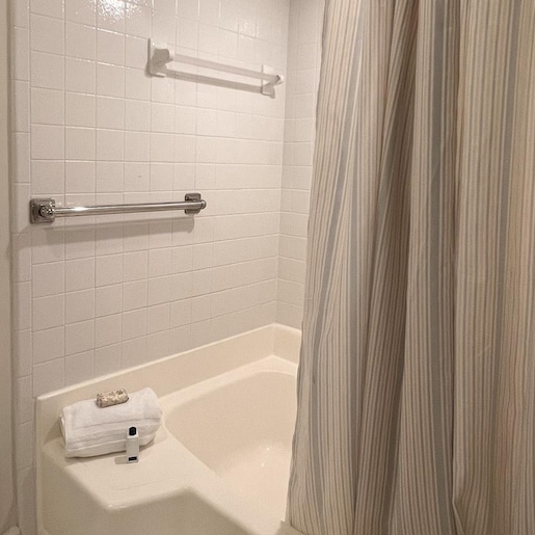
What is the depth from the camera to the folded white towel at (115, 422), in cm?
156.3
